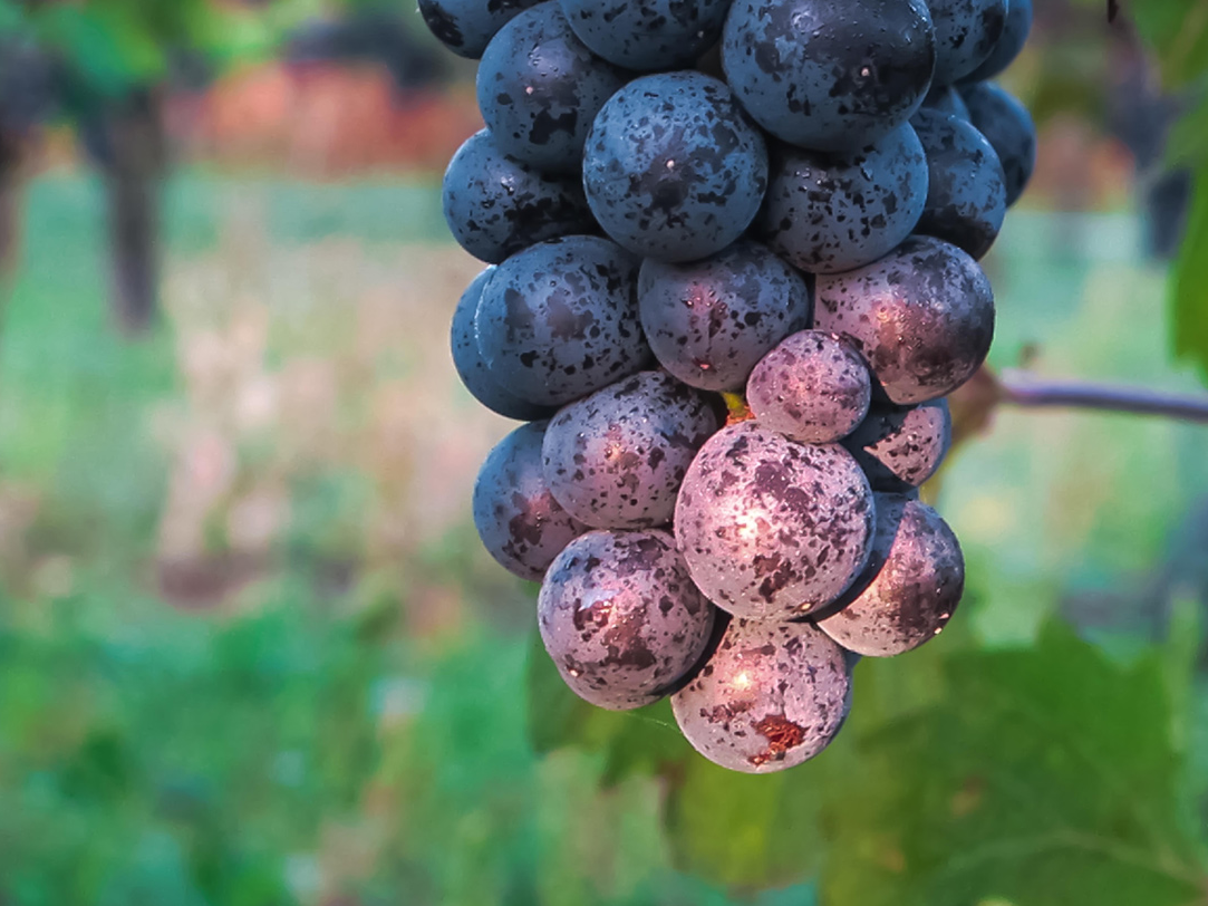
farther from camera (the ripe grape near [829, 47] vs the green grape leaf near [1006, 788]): green grape leaf
